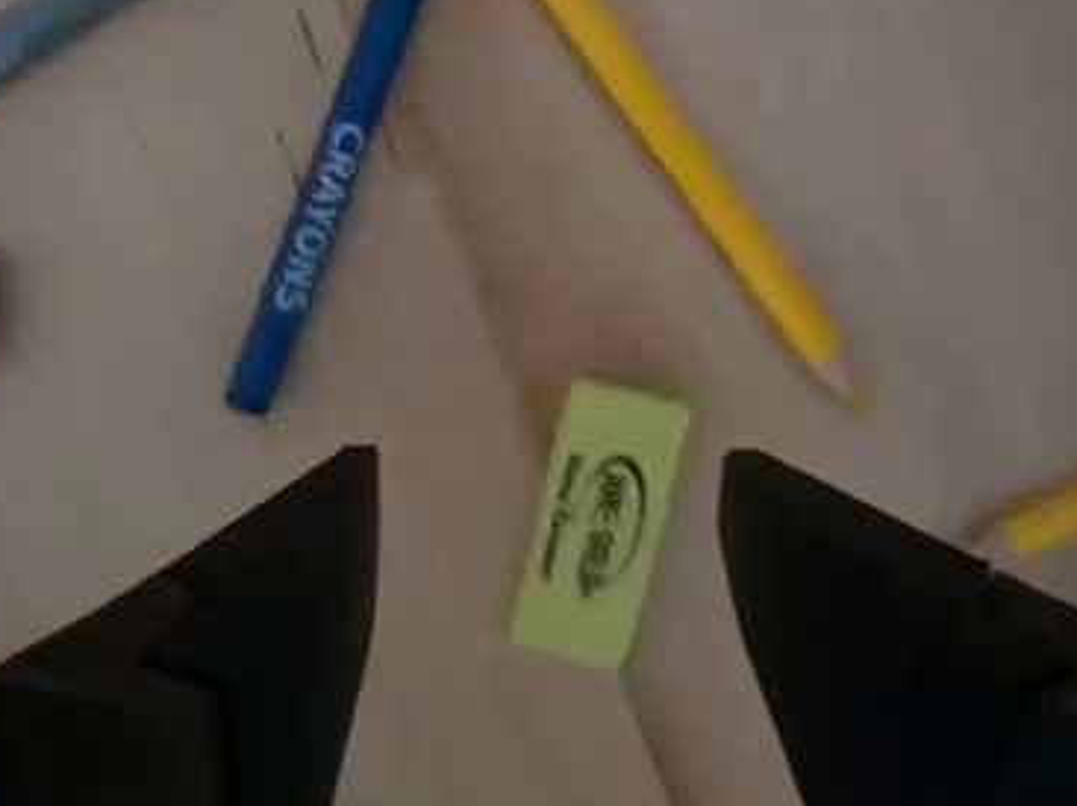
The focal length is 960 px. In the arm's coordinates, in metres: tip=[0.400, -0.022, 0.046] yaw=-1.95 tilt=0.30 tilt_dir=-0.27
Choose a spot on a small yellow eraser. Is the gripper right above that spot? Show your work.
Small yellow eraser: pixel (625, 428)
Going straight down, the gripper lands at: (554, 435)
Gap right in the image ≈ 0.012 m
Gap up in the image ≈ 0.002 m
Image right, in the arm's axes = (cos(yaw), sin(yaw)) = (cos(-1.95), sin(-1.95)) = (-0.370, -0.929)
Image up, in the arm's axes = (-sin(yaw), cos(yaw)) = (0.929, -0.370)
Move = gap right · image right + gap up · image up = 0.012 · (-0.370, -0.929) + 0.002 · (0.929, -0.370) = (-0.003, -0.012) m
Target = tip + move = (0.400, -0.022) + (-0.003, -0.012) = (0.397, -0.034) m
Distance to move = √((-0.003)² + (-0.012)²) = 0.012 m
Lined up (within 0.02 m)? 0.012 < 0.02, so yes
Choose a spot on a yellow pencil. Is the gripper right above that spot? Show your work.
Yellow pencil: pixel (657, 119)
Going straight down, the gripper lands at: (554, 435)
Gap right in the image ≈ 0.017 m
Gap up in the image ≈ 0.052 m
Image right, in the arm's axes = (cos(yaw), sin(yaw)) = (cos(-1.95), sin(-1.95)) = (-0.370, -0.929)
Image up, in the arm's axes = (-sin(yaw), cos(yaw)) = (0.929, -0.370)
Move = gap right · image right + gap up · image up = 0.017 · (-0.370, -0.929) + 0.052 · (0.929, -0.370) = (0.042, -0.035) m
Target = tip + move = (0.400, -0.022) + (0.042, -0.035) = (0.442, -0.057) m
Distance to move = √(0.042² + (-0.035)²) = 0.055 m
Lined up (within 0.02 m)? 0.055 ≥ 0.02, so no
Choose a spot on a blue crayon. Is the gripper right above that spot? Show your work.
Blue crayon: pixel (316, 219)
Going straight down, the gripper lands at: (554, 435)
Gap right in the image ≈ -0.038 m
Gap up in the image ≈ 0.036 m
Image right, in the arm's axes = (cos(yaw), sin(yaw)) = (cos(-1.95), sin(-1.95)) = (-0.370, -0.929)
Image up, in the arm's axes = (-sin(yaw), cos(yaw)) = (0.929, -0.370)
Move = gap right · image right + gap up · image up = -0.038 · (-0.370, -0.929) + 0.036 · (0.929, -0.370) = (0.048, 0.022) m
Target = tip + move = (0.400, -0.022) + (0.048, 0.022) = (0.448, 0.000) m
Distance to move = √(0.048² + 0.022²) = 0.053 m
Lined up (within 0.02 m)? 0.053 ≥ 0.02, so no
